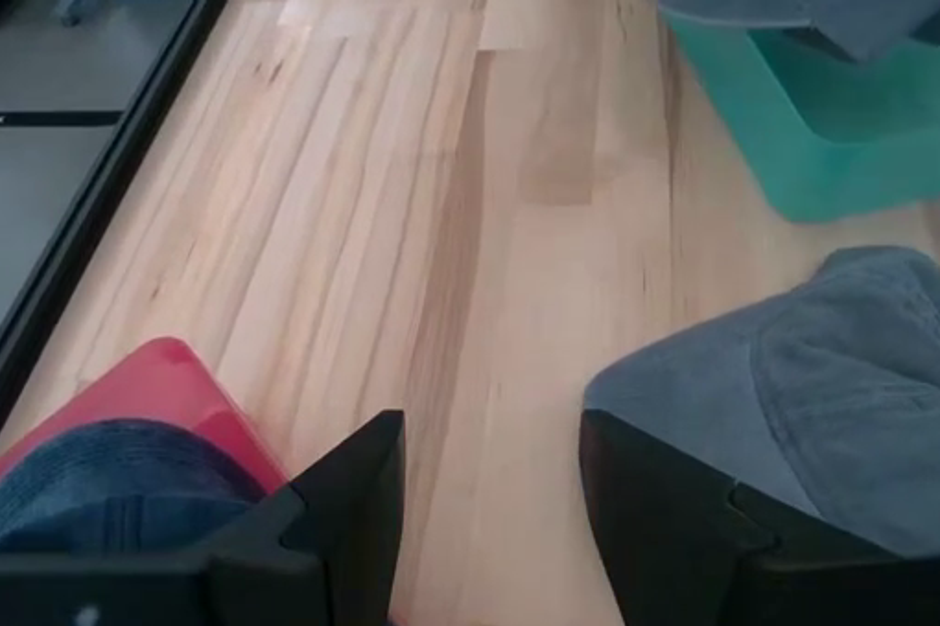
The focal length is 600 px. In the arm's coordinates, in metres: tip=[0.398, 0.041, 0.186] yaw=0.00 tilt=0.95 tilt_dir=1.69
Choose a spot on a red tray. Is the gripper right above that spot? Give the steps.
Red tray: pixel (161, 378)
Going straight down, the gripper lands at: (539, 613)
Error right in the picture ≈ -0.168 m
Error up in the picture ≈ 0.098 m
Picture right, in the arm's axes = (cos(yaw), sin(yaw)) = (cos(0.00), sin(0.00)) = (1.000, 0.000)
Picture up, in the arm's axes = (-sin(yaw), cos(yaw)) = (0.000, 1.000)
Move = error right × picture right + error up × picture up = -0.168 × (1.000, 0.000) + 0.098 × (0.000, 1.000) = (-0.168, 0.098) m
Goal = tip + move = (0.398, 0.041) + (-0.168, 0.098) = (0.230, 0.139) m
Length of the move = √((-0.168)² + 0.098²) = 0.194 m
Lined up (within 0.02 m)? 0.194 ≥ 0.02, so no
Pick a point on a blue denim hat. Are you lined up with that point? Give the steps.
Blue denim hat: pixel (105, 477)
Going straight down, the gripper lands at: (539, 613)
Error right in the picture ≈ -0.168 m
Error up in the picture ≈ 0.042 m
Picture right, in the arm's axes = (cos(yaw), sin(yaw)) = (cos(0.00), sin(0.00)) = (1.000, 0.000)
Picture up, in the arm's axes = (-sin(yaw), cos(yaw)) = (0.000, 1.000)
Move = error right × picture right + error up × picture up = -0.168 × (1.000, 0.000) + 0.042 × (0.000, 1.000) = (-0.168, 0.042) m
Goal = tip + move = (0.398, 0.041) + (-0.168, 0.042) = (0.230, 0.083) m
Length of the move = √((-0.168)² + 0.042²) = 0.173 m
Lined up (within 0.02 m)? 0.173 ≥ 0.02, so no
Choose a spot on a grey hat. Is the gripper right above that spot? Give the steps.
Grey hat: pixel (880, 404)
Going straight down, the gripper lands at: (539, 613)
Error right in the picture ≈ 0.142 m
Error up in the picture ≈ 0.064 m
Picture right, in the arm's axes = (cos(yaw), sin(yaw)) = (cos(0.00), sin(0.00)) = (1.000, 0.000)
Picture up, in the arm's axes = (-sin(yaw), cos(yaw)) = (0.000, 1.000)
Move = error right × picture right + error up × picture up = 0.142 × (1.000, 0.000) + 0.064 × (0.000, 1.000) = (0.142, 0.064) m
Goal = tip + move = (0.398, 0.041) + (0.142, 0.064) = (0.540, 0.105) m
Length of the move = √(0.142² + 0.064²) = 0.156 m
Lined up (within 0.02 m)? 0.156 ≥ 0.02, so no
